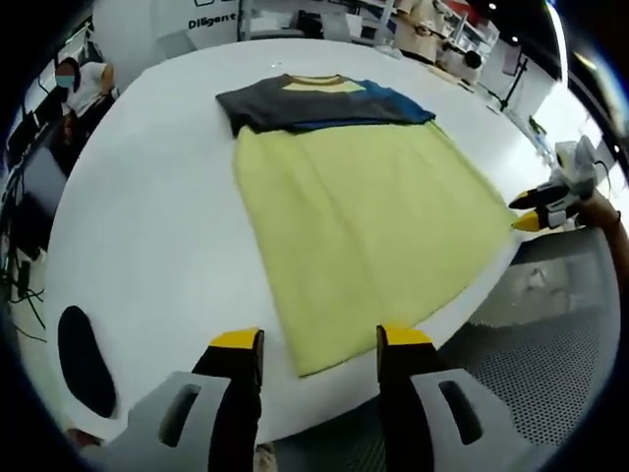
Compared with pixel (239, 353), pixel (480, 163) is farther from the lens by 20.6cm.
Of pixel (453, 338) and pixel (253, 383), the one sitting further away is pixel (453, 338).
The estimated depth of pixel (210, 291) from the camera is 12.8cm.
Pixel (362, 93) is at a depth of 30.6cm.
Looking through the camera, pixel (306, 92) is about 27.4cm away.
